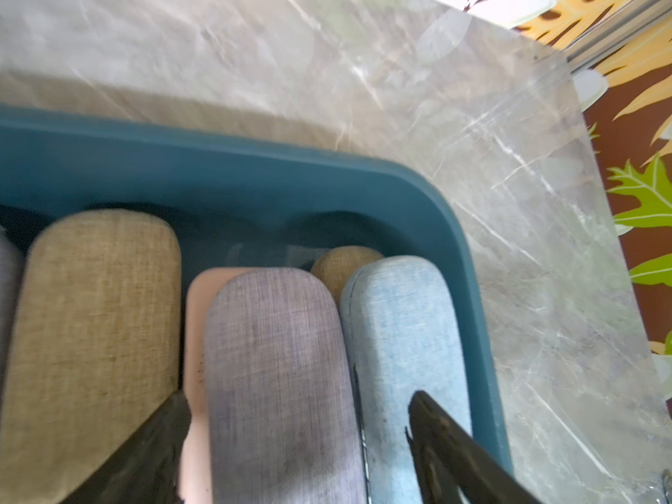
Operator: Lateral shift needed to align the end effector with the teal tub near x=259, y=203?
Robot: Should be 0.8 in left.
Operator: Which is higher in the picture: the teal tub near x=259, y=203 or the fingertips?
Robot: In the picture, the teal tub near x=259, y=203 appears higher than the fingertips.
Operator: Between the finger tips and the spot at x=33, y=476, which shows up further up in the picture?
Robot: In the picture, the finger tips appear further up.
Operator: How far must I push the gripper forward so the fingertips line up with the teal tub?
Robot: 3.3 in.
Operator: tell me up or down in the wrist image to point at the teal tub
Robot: Nudge it up.
